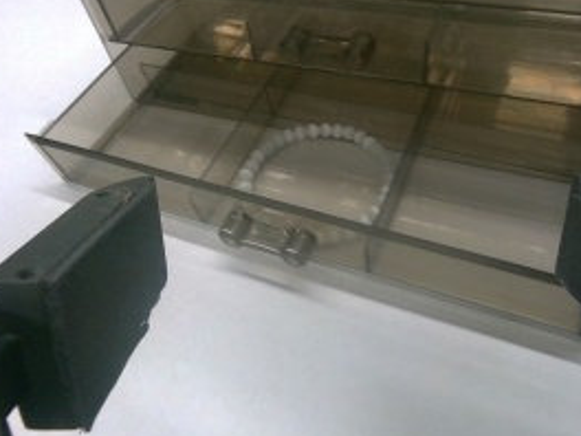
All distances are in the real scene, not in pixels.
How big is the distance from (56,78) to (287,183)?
0.561 feet

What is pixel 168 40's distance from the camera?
0.211 meters

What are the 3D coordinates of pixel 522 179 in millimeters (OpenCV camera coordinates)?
(95, -16, 189)

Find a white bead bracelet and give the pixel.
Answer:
(311,166)

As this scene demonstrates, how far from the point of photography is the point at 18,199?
227 mm

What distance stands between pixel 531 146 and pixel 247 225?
0.126 metres

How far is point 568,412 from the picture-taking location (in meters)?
0.135

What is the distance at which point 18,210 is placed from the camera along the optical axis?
0.730ft

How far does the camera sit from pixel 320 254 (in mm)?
176

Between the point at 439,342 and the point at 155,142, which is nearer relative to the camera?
the point at 439,342

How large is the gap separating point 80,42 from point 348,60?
0.212 metres

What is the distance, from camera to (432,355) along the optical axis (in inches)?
6.01

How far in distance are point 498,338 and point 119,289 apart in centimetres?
12.2

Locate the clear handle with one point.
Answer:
(267, 238)

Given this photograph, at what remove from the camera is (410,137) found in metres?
0.211

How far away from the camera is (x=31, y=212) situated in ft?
0.722

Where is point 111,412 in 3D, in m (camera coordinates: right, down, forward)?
(-0.057, 0.062, 0.159)

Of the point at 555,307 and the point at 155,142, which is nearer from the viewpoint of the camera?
the point at 555,307
